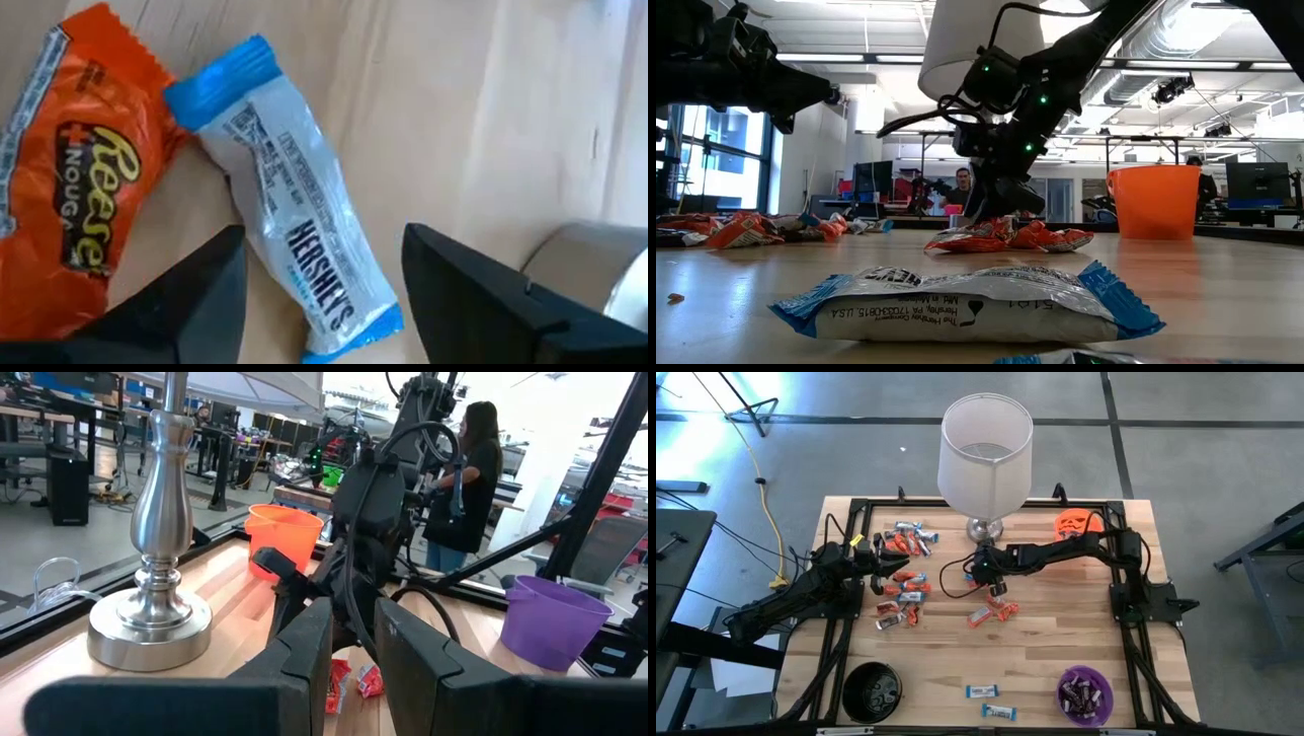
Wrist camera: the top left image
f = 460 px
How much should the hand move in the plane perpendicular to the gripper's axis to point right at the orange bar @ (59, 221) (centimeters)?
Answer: Left by 5.2 cm, then up by 1.6 cm
